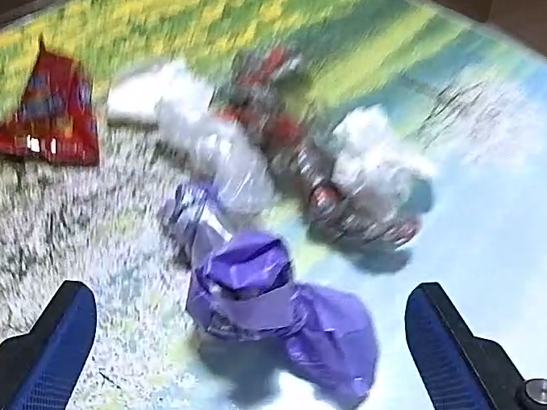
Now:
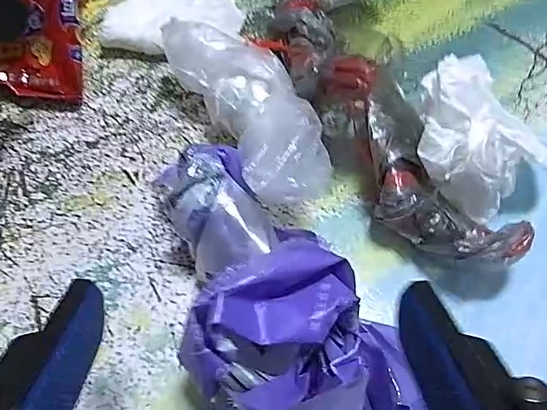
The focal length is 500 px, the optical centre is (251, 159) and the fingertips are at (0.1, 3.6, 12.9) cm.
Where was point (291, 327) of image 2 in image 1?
[251, 277]
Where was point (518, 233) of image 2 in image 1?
[407, 223]
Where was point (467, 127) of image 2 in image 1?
[366, 157]
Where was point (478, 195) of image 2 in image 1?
[378, 202]
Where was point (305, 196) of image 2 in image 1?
[259, 210]
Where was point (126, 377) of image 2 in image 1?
[150, 338]
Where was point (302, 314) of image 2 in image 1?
[258, 270]
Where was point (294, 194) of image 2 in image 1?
[251, 207]
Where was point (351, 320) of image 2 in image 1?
[289, 275]
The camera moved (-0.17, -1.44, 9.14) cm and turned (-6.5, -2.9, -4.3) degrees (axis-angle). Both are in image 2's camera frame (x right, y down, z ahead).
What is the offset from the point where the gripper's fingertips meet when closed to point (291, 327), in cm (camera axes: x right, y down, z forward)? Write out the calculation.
In image 1: (251, 277)
Lens distortion: small
Corrected for the turn = (251, 277) rotated by (6.5, 2.9, 4.3) degrees = (269, 219)
Shift in y = 219 − 327 = -108 px
Pixels from centre = 219 − 159 = 60 px
Depth = (focal length × move down − pixels from centre × move ahead) ÷ shift = (500 × (-1.44) − 60 × 9.14) ÷ (-108) = (-720 − 548.4) ÷ (-108) = -1268.4 ÷ (-108) = 11.7 cm
Right of the camera = (x − centre x) × depth ÷ focal length = (291 − 251) × 11.7 ÷ 500 = 0.9 cm
Down from the camera = (y − centre y) × depth ÷ focal length = (327 − 159) × 11.7 ÷ 500 = 3.9 cm
From the fingertips = (right, down, depth) − fingertips = (0.9, 3.9, 11.7) − (0.1, 3.6, 12.9) = (0.8, 0.3, -1.2) cm
Between the fingers? yes
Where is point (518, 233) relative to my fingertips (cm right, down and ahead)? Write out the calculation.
In image 1: (407, 223)
Lens distortion: too large to triangulate
Estimated depth ≈ 15.4 cm
Right of the camera ≈ 9.3 cm
Down from the camera ≈ 2.6 cm
From the fingertips = (right, down, depth) − fingertips = (9.3, 2.6, 15.4) − (0.1, 3.6, 12.9) = (9.2, -1.0, 2.5) cm
Between the fingers? no
